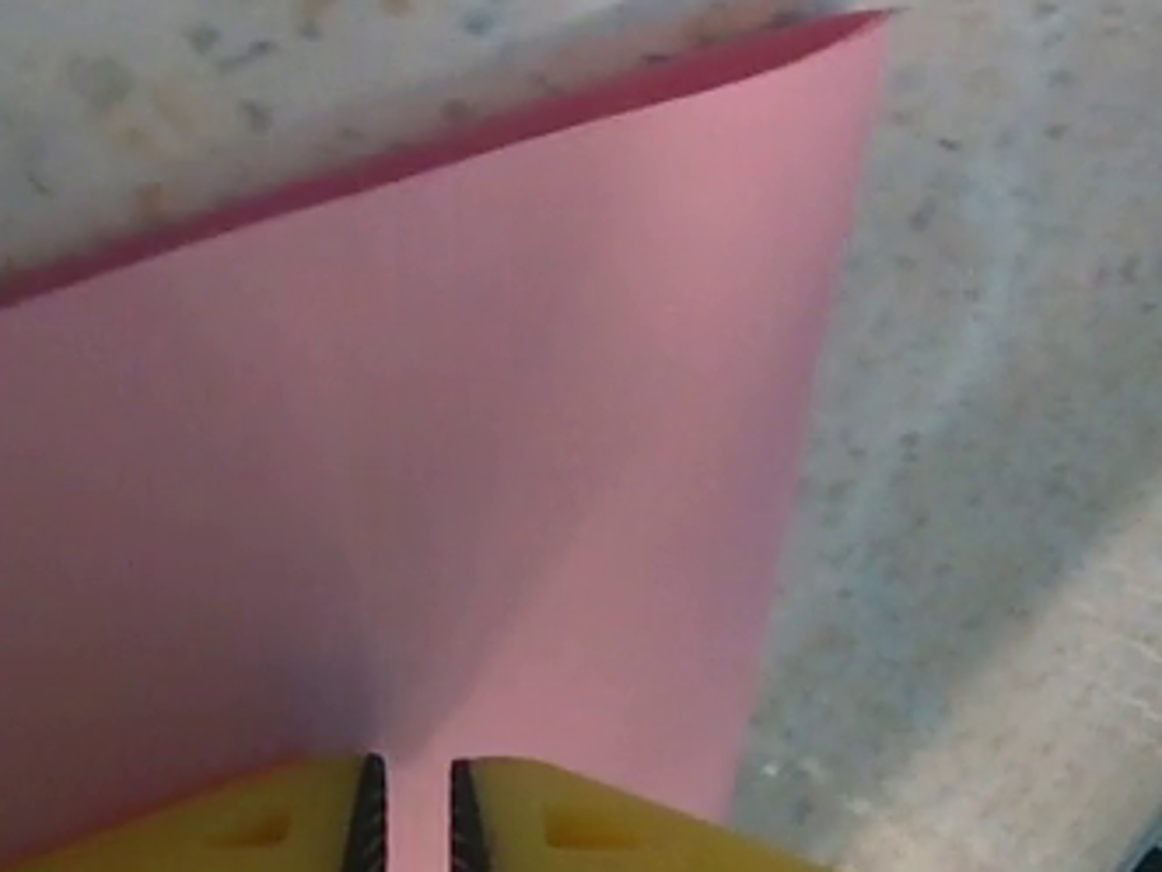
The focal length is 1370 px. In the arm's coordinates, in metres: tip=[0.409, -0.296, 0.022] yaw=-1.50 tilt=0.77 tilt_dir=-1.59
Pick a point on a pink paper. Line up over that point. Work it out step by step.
Pink paper: at (404, 460)
Where the gripper would land: (363, 775)
Error right in the image ≈ 0.004 m
Error up in the image ≈ 0.026 m
Image right, in the arm's axes = (cos(yaw), sin(yaw)) = (cos(-1.50), sin(-1.50)) = (0.071, -0.997)
Image up, in the arm's axes = (-sin(yaw), cos(yaw)) = (0.997, 0.071)
Move = error right · image right + error up · image up = 0.004 · (0.071, -0.997) + 0.026 · (0.997, 0.071) = (0.026, -0.002) m
New position = tip + move = (0.409, -0.296) + (0.026, -0.002) = (0.435, -0.298) m
Length of the move = √(0.026² + (-0.002)²) = 0.026 m
Lined up before the move (within 0.02 m)? 0.026 ≥ 0.02, so no
